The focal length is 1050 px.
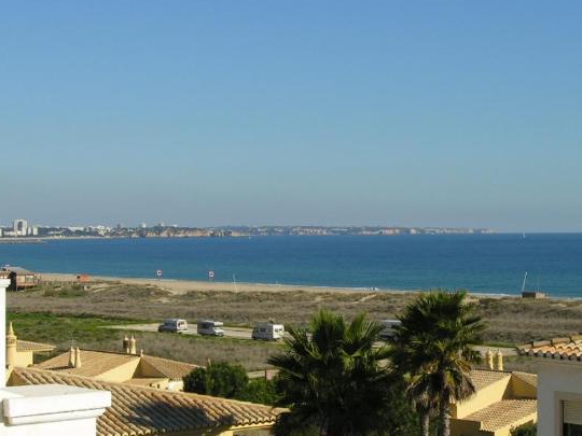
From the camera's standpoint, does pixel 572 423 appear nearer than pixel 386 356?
Yes

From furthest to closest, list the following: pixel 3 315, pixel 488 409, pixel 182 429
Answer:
1. pixel 488 409
2. pixel 182 429
3. pixel 3 315

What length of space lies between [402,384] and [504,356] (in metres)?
45.6

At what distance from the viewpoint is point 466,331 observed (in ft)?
92.0

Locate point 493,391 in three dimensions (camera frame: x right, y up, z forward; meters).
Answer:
(7.53, -6.49, 38.81)

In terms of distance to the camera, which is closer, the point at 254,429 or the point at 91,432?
the point at 91,432

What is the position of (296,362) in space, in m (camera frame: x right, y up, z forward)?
(0.14, -3.19, 23.32)

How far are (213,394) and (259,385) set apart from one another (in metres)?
1.69

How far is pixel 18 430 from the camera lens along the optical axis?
6318mm

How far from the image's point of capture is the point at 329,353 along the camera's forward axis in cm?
2306

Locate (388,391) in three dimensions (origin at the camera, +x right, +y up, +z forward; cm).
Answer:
(216, -385, 2326)

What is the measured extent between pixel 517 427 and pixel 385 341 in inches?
404

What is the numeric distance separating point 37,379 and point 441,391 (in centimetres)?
1025

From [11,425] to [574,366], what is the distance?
43.1 feet

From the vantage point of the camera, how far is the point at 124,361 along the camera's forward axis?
45.6 metres

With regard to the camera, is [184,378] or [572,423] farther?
[184,378]

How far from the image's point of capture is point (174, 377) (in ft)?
142

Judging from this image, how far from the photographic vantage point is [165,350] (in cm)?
7320

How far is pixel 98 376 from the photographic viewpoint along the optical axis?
4230 centimetres

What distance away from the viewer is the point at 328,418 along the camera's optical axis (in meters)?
22.6

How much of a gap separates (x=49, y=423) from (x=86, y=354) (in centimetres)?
4269

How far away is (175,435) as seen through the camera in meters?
21.8

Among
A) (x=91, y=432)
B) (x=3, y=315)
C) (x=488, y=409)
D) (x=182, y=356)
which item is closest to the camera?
(x=91, y=432)
